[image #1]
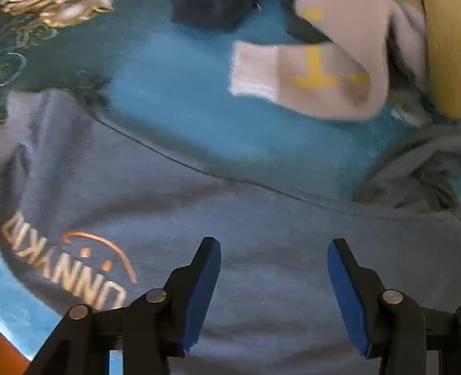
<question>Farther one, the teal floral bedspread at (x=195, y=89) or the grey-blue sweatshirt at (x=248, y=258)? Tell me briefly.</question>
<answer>Looks like the teal floral bedspread.</answer>
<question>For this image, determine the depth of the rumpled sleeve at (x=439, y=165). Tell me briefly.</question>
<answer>Around 9.7 in.</answer>
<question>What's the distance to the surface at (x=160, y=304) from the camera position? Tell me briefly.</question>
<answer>3.0 in, roughly.</answer>
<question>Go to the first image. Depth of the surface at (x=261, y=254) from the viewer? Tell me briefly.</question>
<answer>Looks like 8.9 in.</answer>
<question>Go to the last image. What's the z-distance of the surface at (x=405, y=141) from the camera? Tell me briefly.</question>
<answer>Around 10.9 in.</answer>
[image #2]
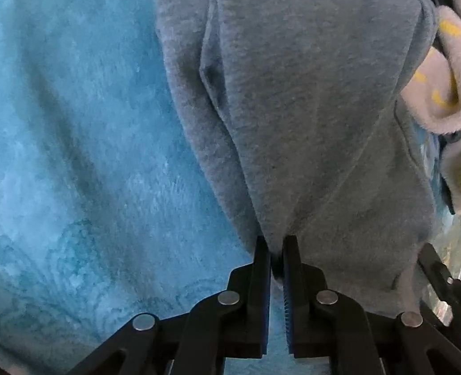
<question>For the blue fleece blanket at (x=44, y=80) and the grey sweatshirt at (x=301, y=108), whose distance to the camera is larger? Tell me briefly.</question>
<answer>The grey sweatshirt, I'd say.</answer>
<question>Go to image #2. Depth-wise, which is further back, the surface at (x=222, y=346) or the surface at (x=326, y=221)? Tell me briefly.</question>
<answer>Farther: the surface at (x=326, y=221)</answer>
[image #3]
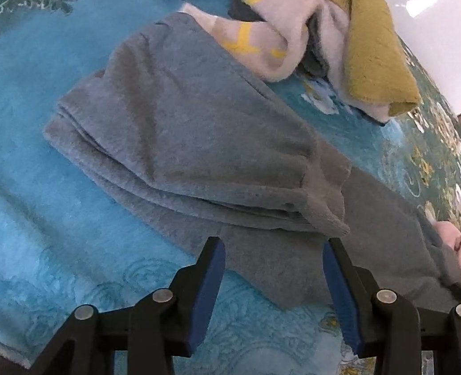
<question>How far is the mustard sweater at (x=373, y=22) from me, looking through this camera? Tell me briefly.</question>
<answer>Around 11.0 in.</answer>
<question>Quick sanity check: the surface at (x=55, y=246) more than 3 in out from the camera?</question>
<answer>Yep.</answer>
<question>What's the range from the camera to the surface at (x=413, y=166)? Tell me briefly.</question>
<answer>That's 19.6 in.</answer>
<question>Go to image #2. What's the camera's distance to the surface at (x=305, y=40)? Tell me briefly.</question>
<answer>The surface at (x=305, y=40) sits about 4.0 in away.</answer>
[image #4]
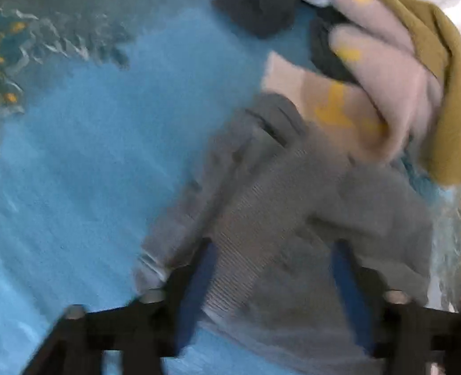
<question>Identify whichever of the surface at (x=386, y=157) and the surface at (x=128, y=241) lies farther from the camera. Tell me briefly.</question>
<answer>Looks like the surface at (x=386, y=157).</answer>
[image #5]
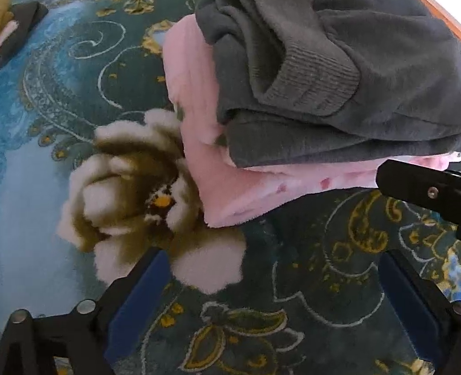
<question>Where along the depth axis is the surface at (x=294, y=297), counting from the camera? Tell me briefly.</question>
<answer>The depth is 6.8 in.</answer>
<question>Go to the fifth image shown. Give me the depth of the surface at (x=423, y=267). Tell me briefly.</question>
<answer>Depth: 7.4 in.</answer>
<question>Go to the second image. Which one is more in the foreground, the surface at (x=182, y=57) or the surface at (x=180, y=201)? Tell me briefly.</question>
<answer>The surface at (x=182, y=57), it seems.</answer>
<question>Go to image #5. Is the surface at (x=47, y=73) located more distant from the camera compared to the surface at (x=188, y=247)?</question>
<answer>Yep.</answer>
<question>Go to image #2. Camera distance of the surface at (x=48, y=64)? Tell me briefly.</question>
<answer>Approximately 3.1 in.</answer>
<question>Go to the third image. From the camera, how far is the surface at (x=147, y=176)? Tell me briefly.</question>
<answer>About 7.2 in from the camera.</answer>
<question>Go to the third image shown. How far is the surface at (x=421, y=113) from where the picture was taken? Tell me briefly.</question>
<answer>That's 27.8 in.</answer>
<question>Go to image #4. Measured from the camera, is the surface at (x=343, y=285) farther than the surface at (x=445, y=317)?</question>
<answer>Yep.</answer>
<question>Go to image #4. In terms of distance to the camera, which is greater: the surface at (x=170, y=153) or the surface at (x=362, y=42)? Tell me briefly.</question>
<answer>My answer is the surface at (x=362, y=42).</answer>
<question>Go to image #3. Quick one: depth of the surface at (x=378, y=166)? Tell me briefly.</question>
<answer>I'd estimate 15.9 in.</answer>
